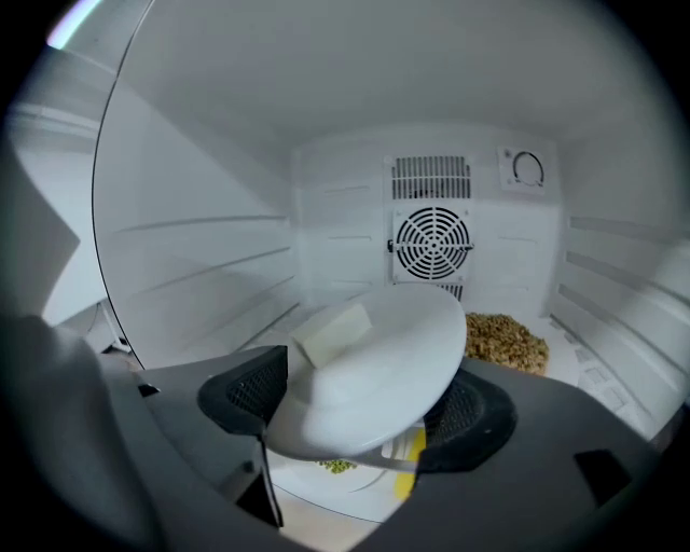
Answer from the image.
The depth at point [402, 209] is 16.6 cm.
The camera sees point [216, 238] at a depth of 11.5 cm.
Going straight from point [402, 209] to point [401, 143] covers 7.7 cm.
